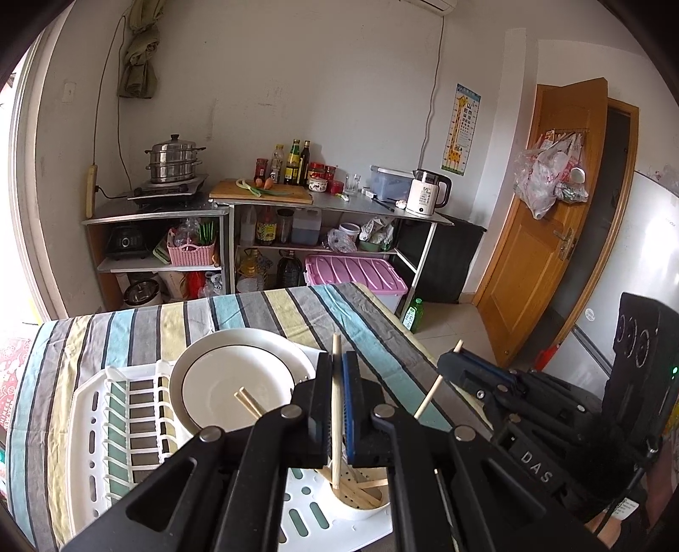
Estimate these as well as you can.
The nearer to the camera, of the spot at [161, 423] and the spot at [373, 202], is the spot at [161, 423].
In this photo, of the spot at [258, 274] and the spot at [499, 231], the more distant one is the spot at [499, 231].
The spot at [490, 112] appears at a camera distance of 1.4 m.
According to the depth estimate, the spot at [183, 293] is 1.3 m from the camera.
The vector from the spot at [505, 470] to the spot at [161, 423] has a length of 0.3 m.
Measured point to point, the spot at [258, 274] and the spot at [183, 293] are 0.5 m apart.
